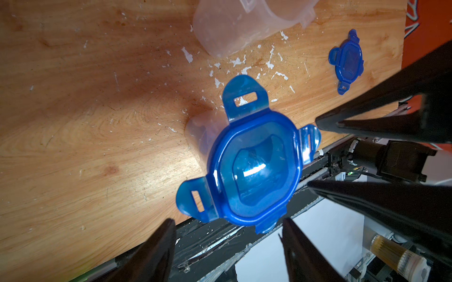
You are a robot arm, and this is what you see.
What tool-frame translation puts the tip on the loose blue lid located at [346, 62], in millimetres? right 262, then up 66, then forward 322
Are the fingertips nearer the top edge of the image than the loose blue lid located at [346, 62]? no
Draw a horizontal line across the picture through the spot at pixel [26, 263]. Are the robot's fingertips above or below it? above
